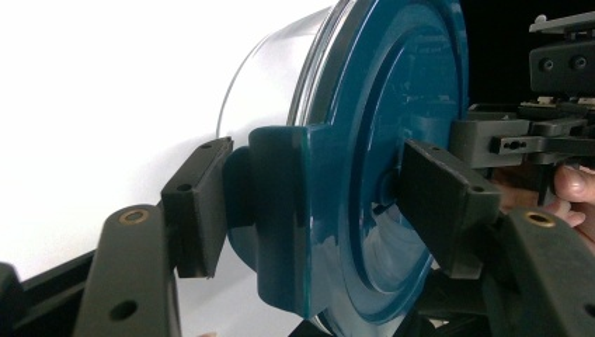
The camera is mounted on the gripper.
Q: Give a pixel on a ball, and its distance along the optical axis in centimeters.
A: Ball not visible.
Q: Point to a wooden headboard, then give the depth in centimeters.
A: Wooden headboard not found.
Q: Distance of the point at (141, 156) relative to the point at (38, 245)?
A: About 5.8 centimetres.
Q: How far does the lid at (393, 141) lie from the point of view of this shot?
A: About 11.2 centimetres.
